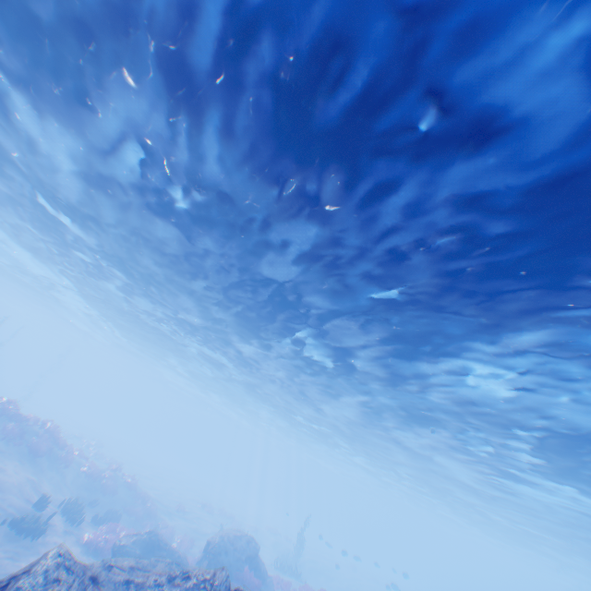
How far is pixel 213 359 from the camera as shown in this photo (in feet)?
96.3

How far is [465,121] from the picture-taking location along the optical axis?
5383 mm

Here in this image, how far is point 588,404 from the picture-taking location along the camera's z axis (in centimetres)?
1050

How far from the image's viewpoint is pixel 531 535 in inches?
1355

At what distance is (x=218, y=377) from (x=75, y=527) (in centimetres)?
2020

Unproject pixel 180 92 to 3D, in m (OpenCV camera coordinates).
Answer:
(-2.84, -5.01, 7.30)

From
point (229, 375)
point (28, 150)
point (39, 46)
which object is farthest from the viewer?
point (229, 375)

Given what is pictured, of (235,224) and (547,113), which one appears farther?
(235,224)

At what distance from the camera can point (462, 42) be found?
15.1 ft

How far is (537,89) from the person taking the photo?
4.66 meters

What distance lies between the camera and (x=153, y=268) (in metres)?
16.9

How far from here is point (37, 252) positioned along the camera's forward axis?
24.5 m

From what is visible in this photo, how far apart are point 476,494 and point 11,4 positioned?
42657 millimetres

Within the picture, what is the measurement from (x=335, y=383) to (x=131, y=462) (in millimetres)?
35032

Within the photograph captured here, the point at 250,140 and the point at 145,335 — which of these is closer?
the point at 250,140

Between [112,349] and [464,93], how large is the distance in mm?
69155

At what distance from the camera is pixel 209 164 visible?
881cm

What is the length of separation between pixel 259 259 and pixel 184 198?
351 centimetres

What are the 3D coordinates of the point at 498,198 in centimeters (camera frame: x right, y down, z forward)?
(426, -205, 621)

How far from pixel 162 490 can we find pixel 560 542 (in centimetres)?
4280

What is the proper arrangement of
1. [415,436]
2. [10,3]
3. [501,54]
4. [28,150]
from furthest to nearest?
[415,436] > [28,150] > [10,3] > [501,54]

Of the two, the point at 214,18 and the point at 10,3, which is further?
the point at 10,3

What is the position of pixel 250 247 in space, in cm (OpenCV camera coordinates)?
(-172, -186, 1132)
